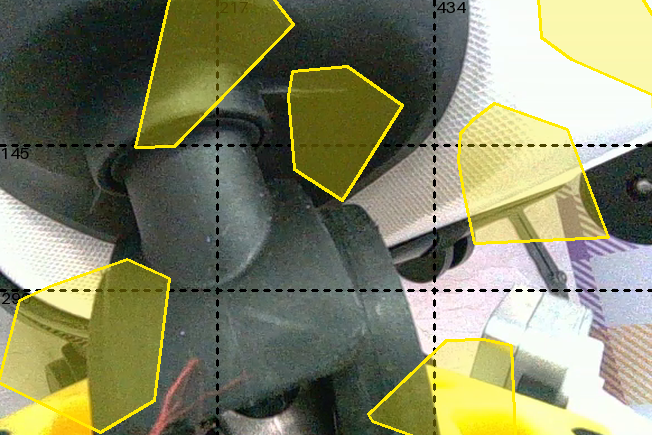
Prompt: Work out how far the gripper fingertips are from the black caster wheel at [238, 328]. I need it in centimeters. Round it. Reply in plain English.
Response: The gap is 5 cm.

